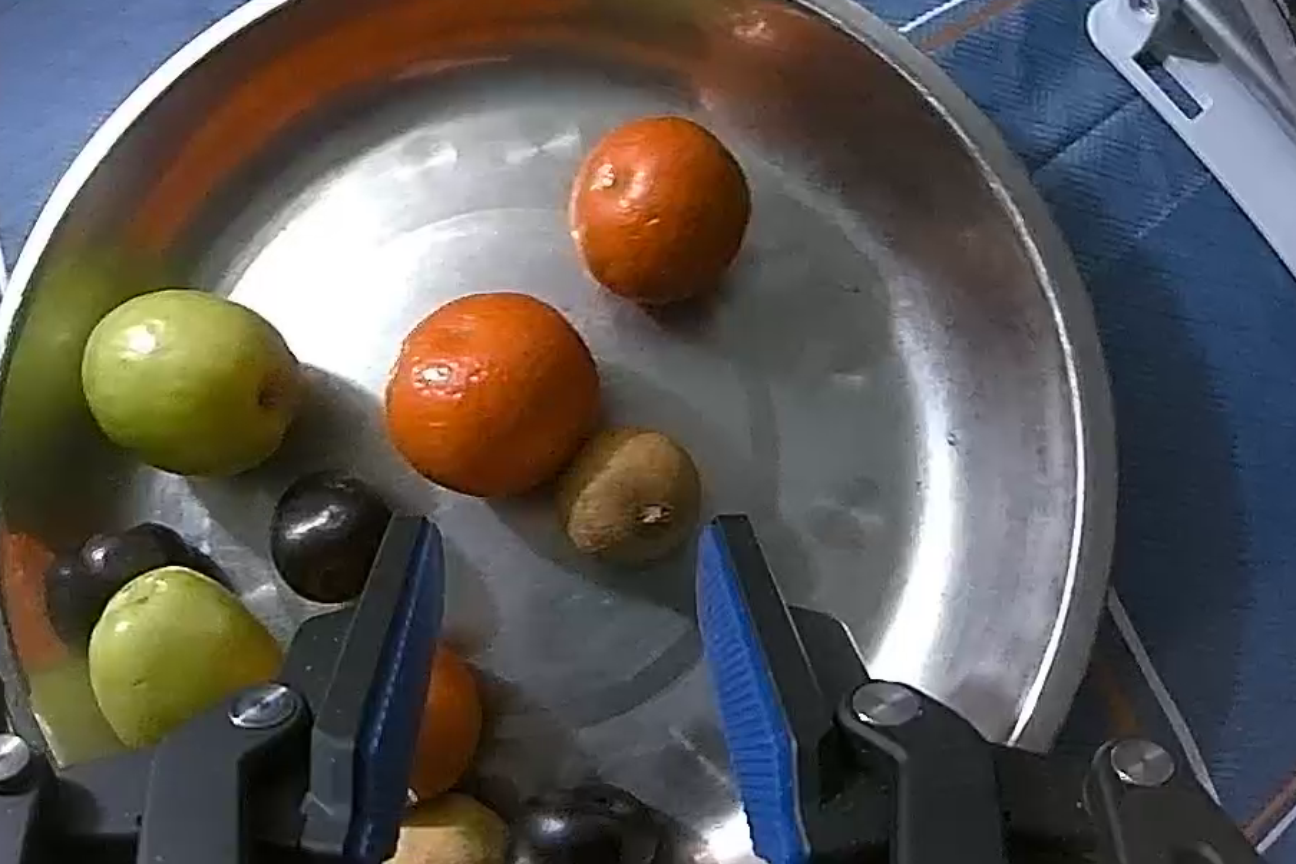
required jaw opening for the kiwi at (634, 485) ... 2.6 centimetres
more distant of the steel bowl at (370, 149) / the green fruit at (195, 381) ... the steel bowl
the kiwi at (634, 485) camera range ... 15.3 centimetres
